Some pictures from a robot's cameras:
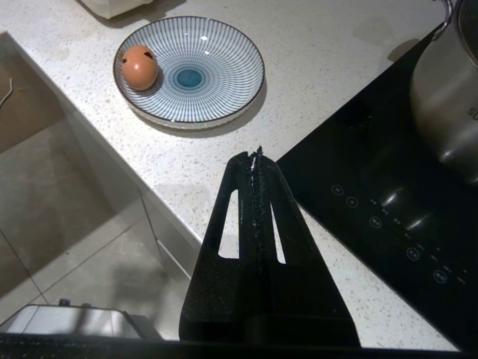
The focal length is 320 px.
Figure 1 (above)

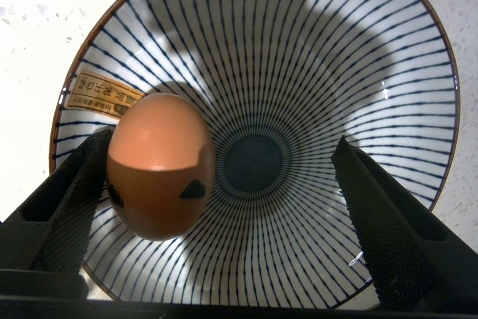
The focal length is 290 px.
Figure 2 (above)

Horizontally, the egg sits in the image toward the left.
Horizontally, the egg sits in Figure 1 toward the left.
